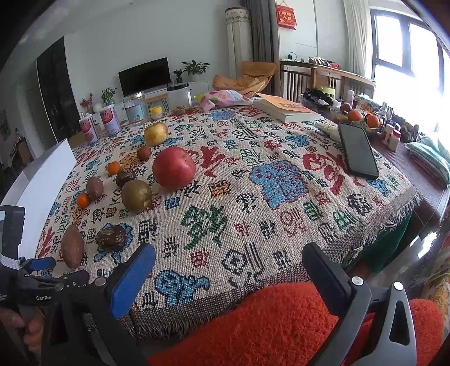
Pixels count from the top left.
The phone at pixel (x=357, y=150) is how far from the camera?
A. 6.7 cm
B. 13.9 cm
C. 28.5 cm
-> C.
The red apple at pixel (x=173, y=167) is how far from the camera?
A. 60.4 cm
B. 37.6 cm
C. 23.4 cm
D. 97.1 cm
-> C.
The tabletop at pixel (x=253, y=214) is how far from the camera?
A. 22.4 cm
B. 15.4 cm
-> A.
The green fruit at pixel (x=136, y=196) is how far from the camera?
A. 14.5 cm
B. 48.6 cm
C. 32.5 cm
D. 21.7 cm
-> D.
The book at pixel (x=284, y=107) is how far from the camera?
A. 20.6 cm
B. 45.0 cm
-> B.
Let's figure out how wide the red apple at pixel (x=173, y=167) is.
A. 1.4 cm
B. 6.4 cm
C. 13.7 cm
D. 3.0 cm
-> B.
